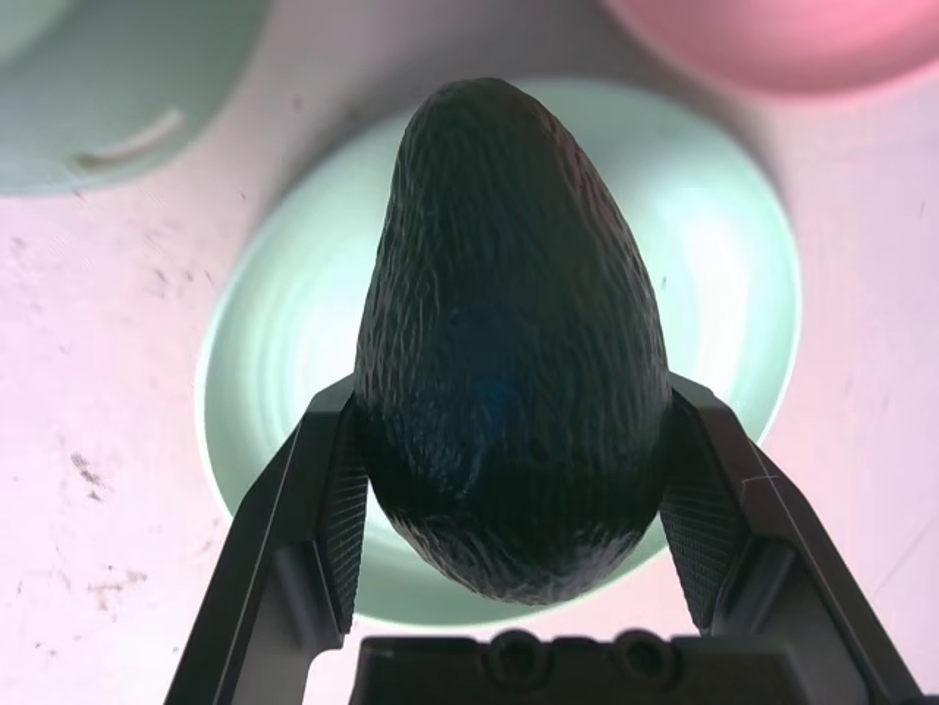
### In a right-to-left scan of the image, is the pale green cutting board at (x=103, y=103) met before or after the midpoint?
after

### When adding a border on one side to centre the pink plate at (x=793, y=37), which side gets the border, right or left?
right

### If the arm reached for the image centre instead of the mint green plate at (x=732, y=265), which way would it need to shift to reach the mint green plate at (x=732, y=265), right or left?
right

### If you had to point to where the pink plate at (x=793, y=37) isn't, would you point left or right of centre?
left

